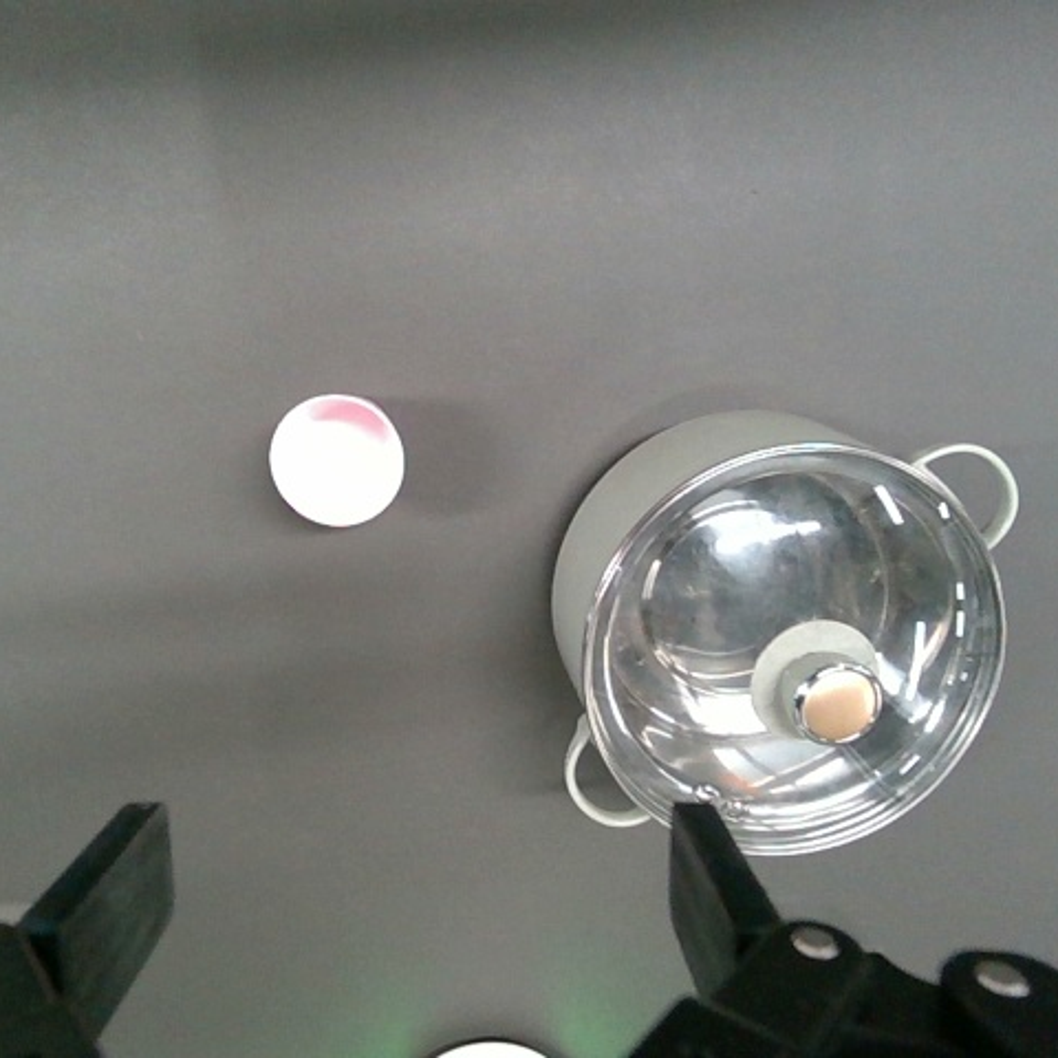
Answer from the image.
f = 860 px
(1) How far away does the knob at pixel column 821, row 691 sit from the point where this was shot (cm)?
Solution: about 41.9 cm
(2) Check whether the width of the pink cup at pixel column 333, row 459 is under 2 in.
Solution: no
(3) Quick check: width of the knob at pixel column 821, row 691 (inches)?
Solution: about 1.5 in
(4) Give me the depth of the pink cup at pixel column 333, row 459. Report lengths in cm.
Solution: about 53.6 cm
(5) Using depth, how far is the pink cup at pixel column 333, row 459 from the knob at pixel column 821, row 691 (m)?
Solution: about 0.309 m
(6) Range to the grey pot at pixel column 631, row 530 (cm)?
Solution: about 46.3 cm
